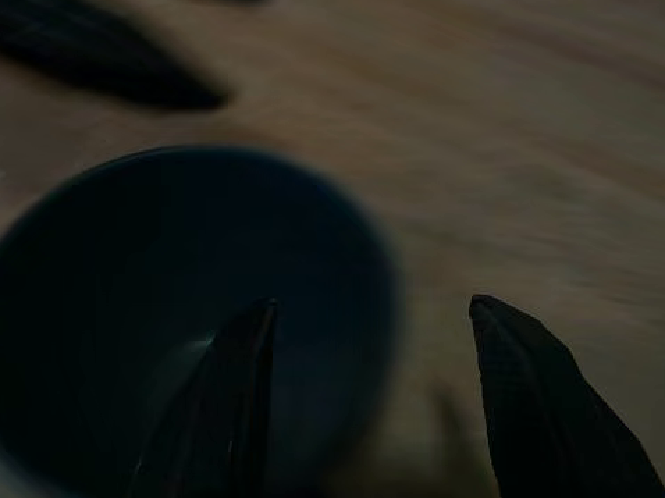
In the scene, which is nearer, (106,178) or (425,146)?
(106,178)

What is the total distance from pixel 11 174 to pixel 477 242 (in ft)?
0.58

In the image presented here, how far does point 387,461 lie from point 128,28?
111mm

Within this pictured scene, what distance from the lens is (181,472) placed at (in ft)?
0.21

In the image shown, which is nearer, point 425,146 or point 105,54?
point 105,54

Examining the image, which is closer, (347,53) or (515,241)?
(515,241)

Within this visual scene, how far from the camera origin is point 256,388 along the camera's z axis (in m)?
0.08

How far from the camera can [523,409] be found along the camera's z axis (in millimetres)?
82

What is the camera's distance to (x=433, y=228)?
205 mm

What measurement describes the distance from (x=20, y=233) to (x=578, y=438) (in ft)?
0.42

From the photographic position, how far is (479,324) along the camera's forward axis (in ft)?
0.34

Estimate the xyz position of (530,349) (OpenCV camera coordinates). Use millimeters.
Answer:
(30, 15, 86)

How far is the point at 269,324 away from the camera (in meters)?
0.09

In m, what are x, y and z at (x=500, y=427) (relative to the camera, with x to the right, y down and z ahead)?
(0.027, 0.029, 0.092)

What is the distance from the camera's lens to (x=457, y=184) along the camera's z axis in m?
0.22

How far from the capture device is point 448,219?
0.21 meters

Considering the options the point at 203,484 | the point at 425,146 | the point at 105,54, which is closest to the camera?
the point at 203,484

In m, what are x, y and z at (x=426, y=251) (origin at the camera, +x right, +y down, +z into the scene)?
(0.033, 0.001, 0.196)

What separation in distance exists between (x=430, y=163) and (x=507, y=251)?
51mm

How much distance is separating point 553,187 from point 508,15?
0.15 m

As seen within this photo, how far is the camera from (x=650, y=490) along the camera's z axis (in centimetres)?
6.7

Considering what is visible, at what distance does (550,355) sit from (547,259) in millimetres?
122

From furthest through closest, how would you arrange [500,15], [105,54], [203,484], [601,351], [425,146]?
[500,15] > [425,146] > [601,351] > [105,54] > [203,484]
